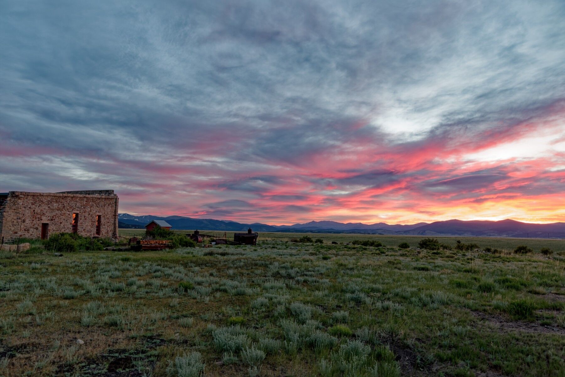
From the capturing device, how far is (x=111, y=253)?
25156 mm

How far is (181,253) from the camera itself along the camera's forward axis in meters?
25.1

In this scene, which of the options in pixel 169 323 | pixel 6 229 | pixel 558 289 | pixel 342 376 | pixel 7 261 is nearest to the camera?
pixel 342 376

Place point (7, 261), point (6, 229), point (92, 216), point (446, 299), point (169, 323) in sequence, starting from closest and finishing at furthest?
point (169, 323), point (446, 299), point (7, 261), point (6, 229), point (92, 216)

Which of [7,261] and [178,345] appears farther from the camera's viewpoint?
[7,261]

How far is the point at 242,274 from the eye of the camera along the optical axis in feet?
50.8

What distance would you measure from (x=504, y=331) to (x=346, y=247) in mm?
31574

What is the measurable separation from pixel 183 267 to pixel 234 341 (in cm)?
1194

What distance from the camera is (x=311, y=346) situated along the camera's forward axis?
6555 mm

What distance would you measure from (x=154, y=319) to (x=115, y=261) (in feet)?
43.7

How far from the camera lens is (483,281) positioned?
13391mm

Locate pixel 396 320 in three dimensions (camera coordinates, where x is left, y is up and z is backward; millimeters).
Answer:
(-3172, -3689, -8133)

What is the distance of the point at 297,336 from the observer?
6602 millimetres

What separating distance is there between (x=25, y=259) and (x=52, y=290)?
10525 mm

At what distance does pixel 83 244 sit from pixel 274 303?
82.1 ft

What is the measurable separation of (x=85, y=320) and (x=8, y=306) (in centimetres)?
336

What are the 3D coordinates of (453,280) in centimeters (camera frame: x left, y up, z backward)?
(-794, -426, -1358)

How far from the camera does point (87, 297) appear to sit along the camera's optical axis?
1009cm

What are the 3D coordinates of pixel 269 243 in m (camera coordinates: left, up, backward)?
(1.90, -8.08, -42.53)

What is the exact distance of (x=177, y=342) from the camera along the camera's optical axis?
21.7 feet

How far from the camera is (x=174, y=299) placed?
10.0 metres

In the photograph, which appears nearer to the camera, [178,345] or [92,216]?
[178,345]

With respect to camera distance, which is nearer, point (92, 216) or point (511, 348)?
point (511, 348)
